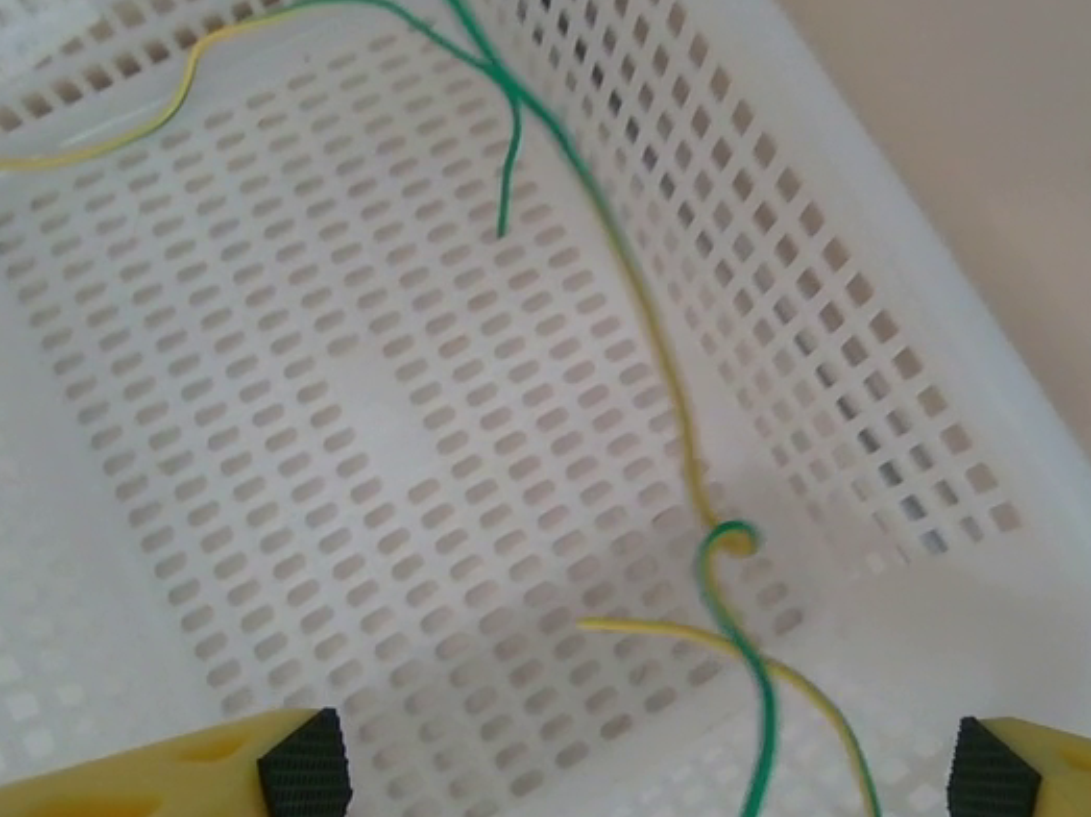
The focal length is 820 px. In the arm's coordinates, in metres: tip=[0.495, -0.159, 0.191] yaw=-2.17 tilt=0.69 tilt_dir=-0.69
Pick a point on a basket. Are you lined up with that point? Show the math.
Basket: pixel (324, 442)
Going straight down, the gripper lands at: (610, 682)
Error right in the picture ≈ -0.093 m
Error up in the picture ≈ 0.076 m
Picture right, in the arm's axes = (cos(yaw), sin(yaw)) = (cos(-2.17), sin(-2.17)) = (-0.564, -0.826)
Picture up, in the arm's axes = (-sin(yaw), cos(yaw)) = (0.826, -0.564)
Move = error right * picture right + error up * picture up = -0.093 * (-0.564, -0.826) + 0.076 * (0.826, -0.564) = (0.115, 0.034) m
Goal = tip + move = (0.495, -0.159) + (0.115, 0.034) = (0.610, -0.125) m
Length of the move = sqrt(0.115^2 + 0.034^2) = 0.120 m
Lined up (within 0.02 m)? 0.120 >= 0.02, so no
